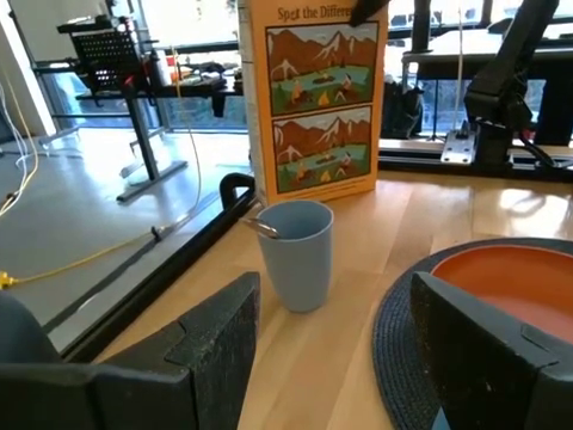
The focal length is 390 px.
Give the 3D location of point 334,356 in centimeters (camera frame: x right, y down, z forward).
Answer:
(4.5, 13.2, 35.8)

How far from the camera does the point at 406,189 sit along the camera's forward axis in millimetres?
649

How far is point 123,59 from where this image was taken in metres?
2.231

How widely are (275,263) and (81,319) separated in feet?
5.684

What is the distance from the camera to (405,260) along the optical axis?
475 mm

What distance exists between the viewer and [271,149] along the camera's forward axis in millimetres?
555

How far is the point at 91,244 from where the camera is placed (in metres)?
2.405

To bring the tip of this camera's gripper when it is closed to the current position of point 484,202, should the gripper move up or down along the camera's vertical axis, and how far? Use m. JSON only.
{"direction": "up", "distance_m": 0.039}

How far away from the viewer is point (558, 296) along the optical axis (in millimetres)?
373

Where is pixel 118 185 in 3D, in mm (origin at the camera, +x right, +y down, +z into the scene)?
(-1374, -239, 3207)

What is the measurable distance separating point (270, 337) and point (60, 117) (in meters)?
5.074

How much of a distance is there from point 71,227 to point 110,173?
0.961 meters

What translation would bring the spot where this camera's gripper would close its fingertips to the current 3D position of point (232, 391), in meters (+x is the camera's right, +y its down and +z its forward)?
(-0.025, 0.016, -0.029)

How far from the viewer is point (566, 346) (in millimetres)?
63

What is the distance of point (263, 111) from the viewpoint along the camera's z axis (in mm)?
527

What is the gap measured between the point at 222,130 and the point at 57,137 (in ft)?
6.892

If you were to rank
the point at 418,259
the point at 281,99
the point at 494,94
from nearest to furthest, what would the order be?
1. the point at 418,259
2. the point at 281,99
3. the point at 494,94

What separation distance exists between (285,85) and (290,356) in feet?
1.139

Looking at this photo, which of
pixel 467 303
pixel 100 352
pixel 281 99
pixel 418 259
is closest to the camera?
pixel 467 303

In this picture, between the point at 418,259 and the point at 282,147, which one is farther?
the point at 282,147

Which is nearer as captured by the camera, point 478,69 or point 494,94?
point 494,94

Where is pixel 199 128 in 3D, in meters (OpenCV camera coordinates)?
(-0.893, -0.895, 4.038)

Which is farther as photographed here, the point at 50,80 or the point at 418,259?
the point at 50,80

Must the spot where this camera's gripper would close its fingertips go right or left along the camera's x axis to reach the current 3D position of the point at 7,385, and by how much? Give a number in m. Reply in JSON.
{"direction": "left", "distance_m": 0.040}

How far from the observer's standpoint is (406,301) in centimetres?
40.8

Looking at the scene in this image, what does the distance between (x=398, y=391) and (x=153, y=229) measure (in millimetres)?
2291

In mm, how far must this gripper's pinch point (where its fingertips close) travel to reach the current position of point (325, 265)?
283
